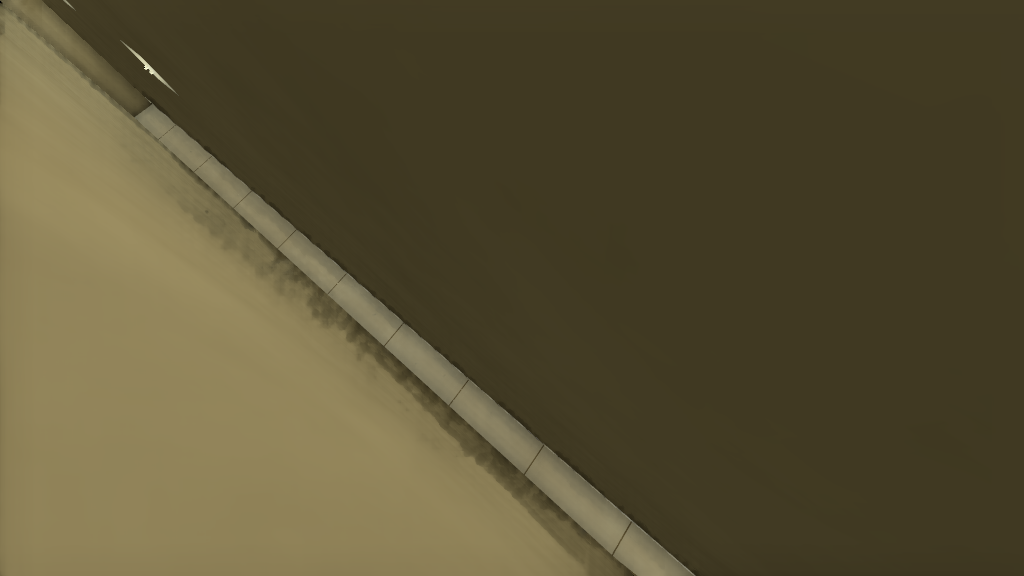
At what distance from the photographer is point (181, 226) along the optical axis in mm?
315

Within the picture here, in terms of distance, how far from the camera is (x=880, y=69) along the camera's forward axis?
0.179ft

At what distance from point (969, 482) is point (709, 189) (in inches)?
3.62

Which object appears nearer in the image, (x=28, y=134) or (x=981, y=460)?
(x=981, y=460)

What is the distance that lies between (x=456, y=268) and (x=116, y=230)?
6.81 inches

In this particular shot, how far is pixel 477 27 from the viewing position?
0.10 metres

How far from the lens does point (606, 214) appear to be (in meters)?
0.12

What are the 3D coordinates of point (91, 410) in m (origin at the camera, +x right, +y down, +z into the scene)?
(-0.066, 0.019, 0.072)

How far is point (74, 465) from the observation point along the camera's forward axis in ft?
0.20

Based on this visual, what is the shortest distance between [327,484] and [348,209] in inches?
13.97

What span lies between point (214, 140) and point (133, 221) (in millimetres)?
1002

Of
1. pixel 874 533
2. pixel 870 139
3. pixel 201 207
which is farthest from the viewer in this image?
pixel 201 207

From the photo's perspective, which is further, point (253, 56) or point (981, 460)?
point (253, 56)

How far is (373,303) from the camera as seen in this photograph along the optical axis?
160.4 cm

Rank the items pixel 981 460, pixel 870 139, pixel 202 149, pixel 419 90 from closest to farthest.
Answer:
pixel 870 139 → pixel 981 460 → pixel 419 90 → pixel 202 149

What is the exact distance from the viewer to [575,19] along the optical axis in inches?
3.14

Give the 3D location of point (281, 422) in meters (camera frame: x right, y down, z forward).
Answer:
(-0.068, 0.039, 0.133)

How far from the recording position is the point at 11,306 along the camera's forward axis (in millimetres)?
79

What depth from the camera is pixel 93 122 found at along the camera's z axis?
0.46 meters

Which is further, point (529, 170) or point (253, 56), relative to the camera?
point (253, 56)

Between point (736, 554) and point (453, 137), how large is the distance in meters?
0.46

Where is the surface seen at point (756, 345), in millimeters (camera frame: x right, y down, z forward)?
(65, 15, 121)

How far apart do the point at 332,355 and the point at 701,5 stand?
33.6 cm
